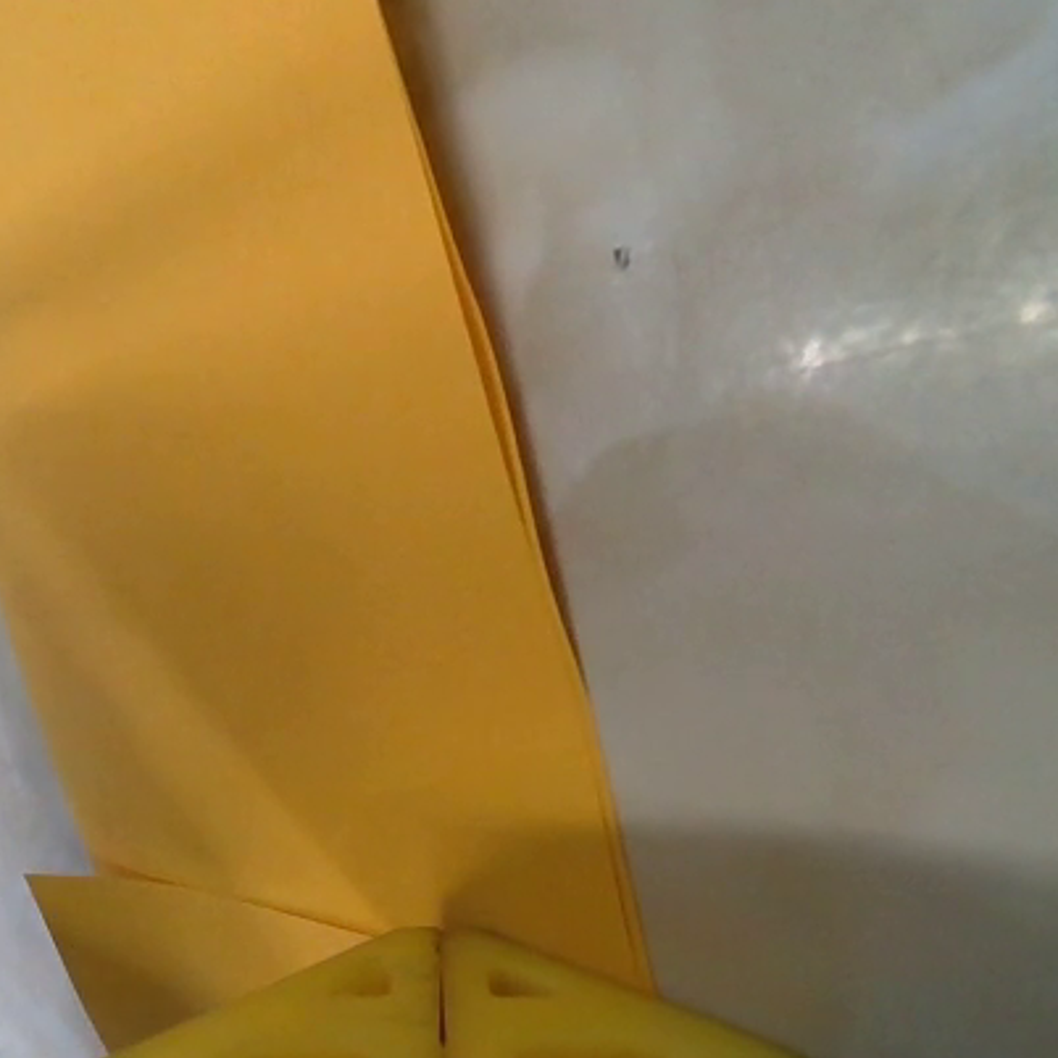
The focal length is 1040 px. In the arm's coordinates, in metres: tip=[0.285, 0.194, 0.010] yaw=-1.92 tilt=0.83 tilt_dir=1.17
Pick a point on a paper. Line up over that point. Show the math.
Paper: at (188, 298)
Spot straight below the gripper: (453, 973)
Offset right in the image: about -0.033 m
Offset up in the image: about 0.057 m
Image right, in the arm's axes = (cos(yaw), sin(yaw)) = (cos(-1.92), sin(-1.92)) = (-0.342, -0.940)
Image up, in the arm's axes = (-sin(yaw), cos(yaw)) = (0.940, -0.342)
Move = offset right * image right + offset up * image up = -0.033 * (-0.342, -0.940) + 0.057 * (0.940, -0.342) = (0.065, 0.012) m
New position = tip + move = (0.285, 0.194) + (0.065, 0.012) = (0.350, 0.206) m
Length of the move = sqrt(0.065^2 + 0.012^2) = 0.066 m
Already lined up (within 0.02 m)? 0.066 >= 0.02, so no
